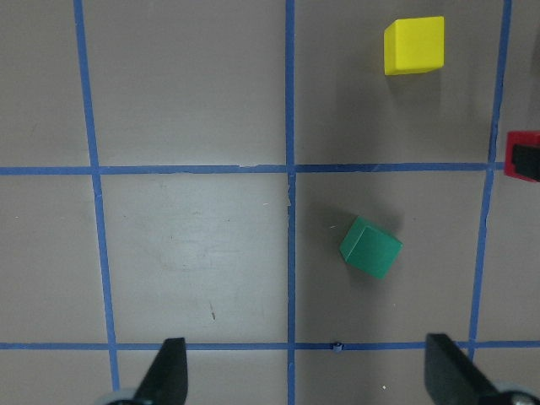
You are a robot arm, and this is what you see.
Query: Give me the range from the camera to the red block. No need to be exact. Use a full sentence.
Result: From the lens, the red block is about 403 mm away.
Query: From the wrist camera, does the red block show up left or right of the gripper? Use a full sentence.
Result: Horizontally, the red block is offset from the gripper to the right.
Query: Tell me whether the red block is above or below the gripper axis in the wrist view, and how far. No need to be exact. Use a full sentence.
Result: Seen from the wrist camera, the red block sits off the gripper axis vertically, at 96 mm up.
